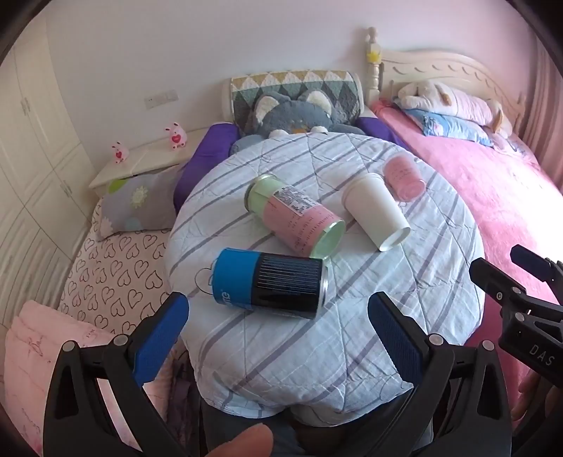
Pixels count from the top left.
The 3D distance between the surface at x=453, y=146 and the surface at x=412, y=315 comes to 102 cm.
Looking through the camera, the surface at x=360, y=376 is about 18 cm away.
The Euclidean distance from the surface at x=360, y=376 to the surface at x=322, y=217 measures 18 cm.
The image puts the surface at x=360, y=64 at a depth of 92 cm.
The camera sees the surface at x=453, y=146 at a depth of 73 cm.
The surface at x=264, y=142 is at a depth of 51 cm.
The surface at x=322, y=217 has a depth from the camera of 24 cm.
